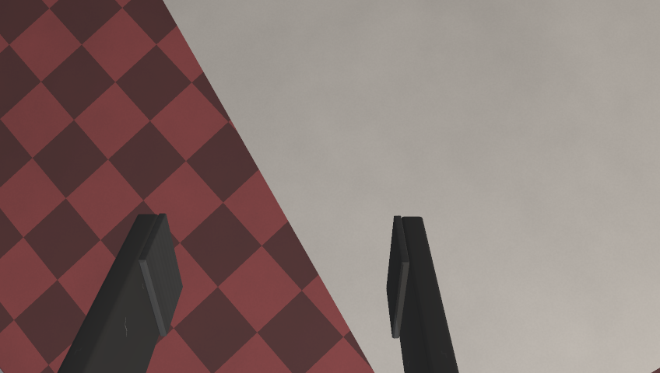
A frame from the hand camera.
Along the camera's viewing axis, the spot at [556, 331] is 21.5 cm out.
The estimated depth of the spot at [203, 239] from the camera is 23.5 cm.
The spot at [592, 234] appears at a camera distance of 21.9 cm.
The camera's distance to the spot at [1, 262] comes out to 24.2 cm.
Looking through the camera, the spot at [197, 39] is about 24.7 cm away.
